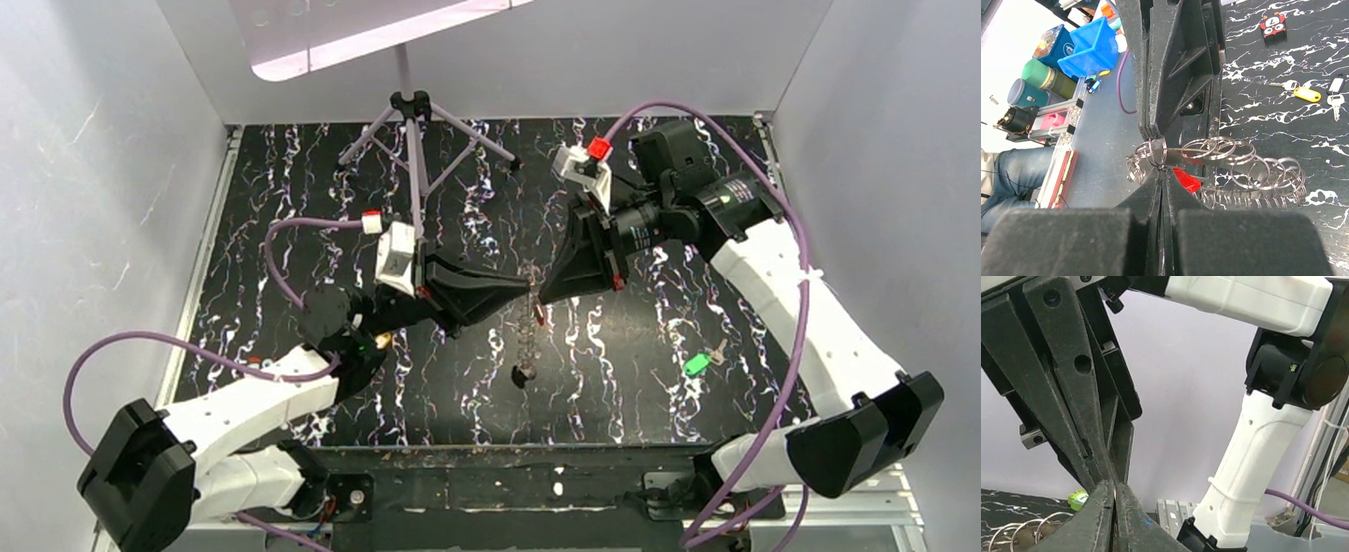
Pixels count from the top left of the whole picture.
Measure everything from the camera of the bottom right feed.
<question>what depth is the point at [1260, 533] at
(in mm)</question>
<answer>~768 mm</answer>
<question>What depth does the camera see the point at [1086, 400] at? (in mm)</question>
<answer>~172 mm</answer>
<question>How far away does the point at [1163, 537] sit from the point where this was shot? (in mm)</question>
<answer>~87 mm</answer>
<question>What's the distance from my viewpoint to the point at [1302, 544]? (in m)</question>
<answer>~0.765 m</answer>
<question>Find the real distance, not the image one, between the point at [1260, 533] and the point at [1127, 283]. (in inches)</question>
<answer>~25.7 in</answer>
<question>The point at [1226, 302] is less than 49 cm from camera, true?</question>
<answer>Yes</answer>
